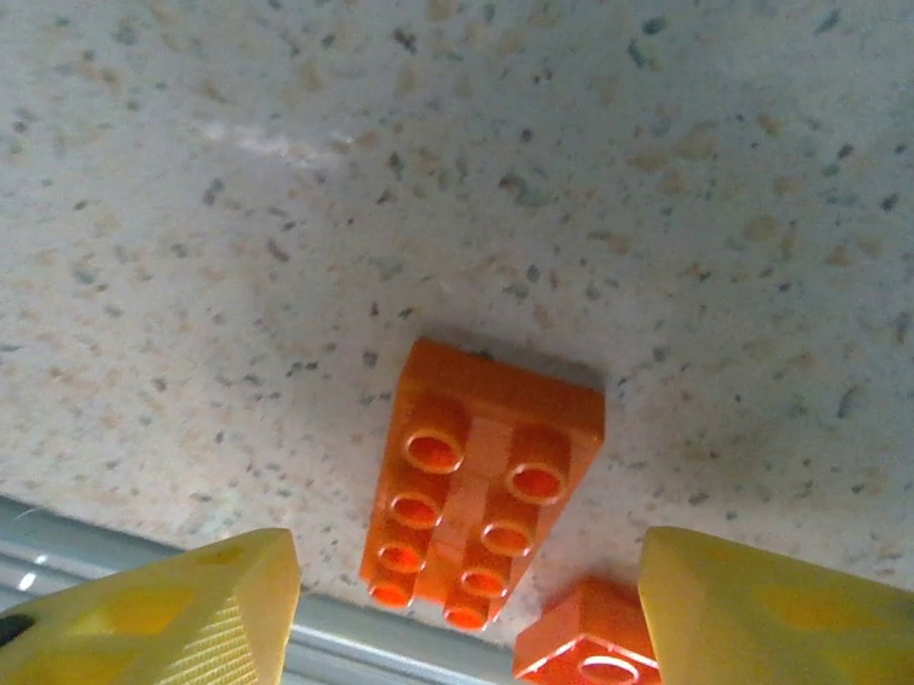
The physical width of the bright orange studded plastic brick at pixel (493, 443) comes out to 0.031 metres.
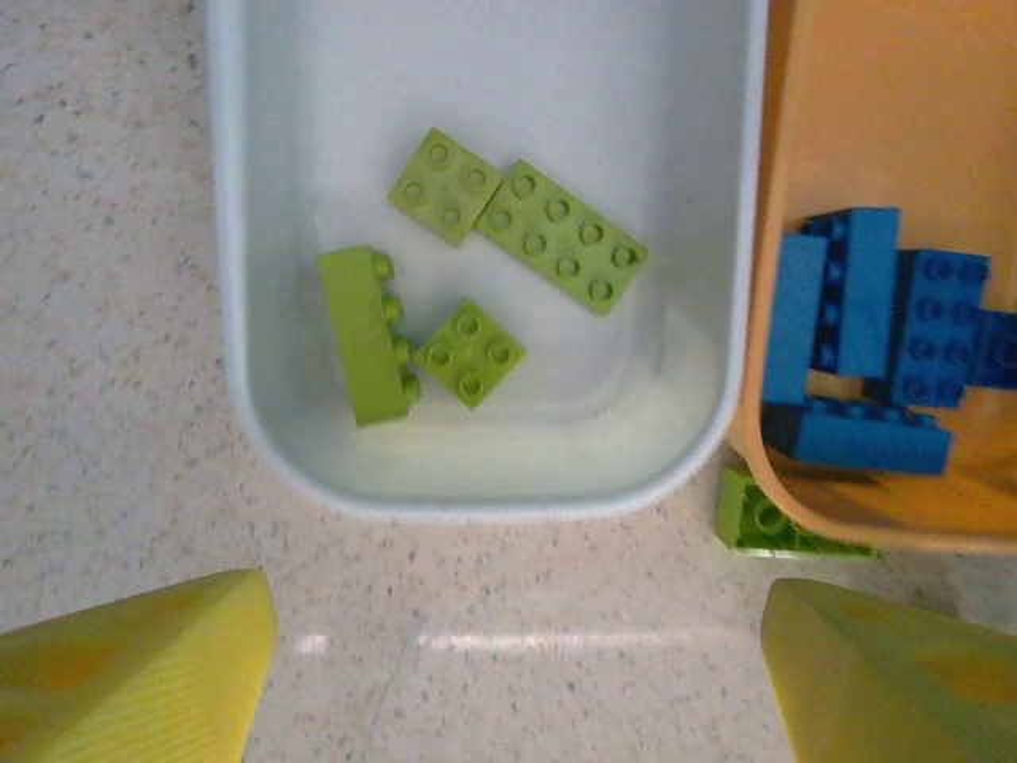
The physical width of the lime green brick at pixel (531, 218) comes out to 0.032 metres.
